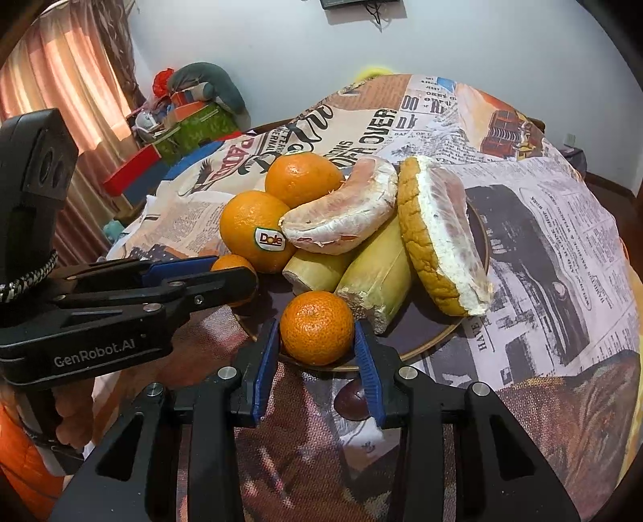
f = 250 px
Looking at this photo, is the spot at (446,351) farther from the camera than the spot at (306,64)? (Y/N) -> N
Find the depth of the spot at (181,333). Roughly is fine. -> approximately 17 centimetres
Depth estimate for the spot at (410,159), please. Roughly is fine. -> approximately 15 centimetres
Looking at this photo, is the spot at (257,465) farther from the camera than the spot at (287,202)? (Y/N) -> N
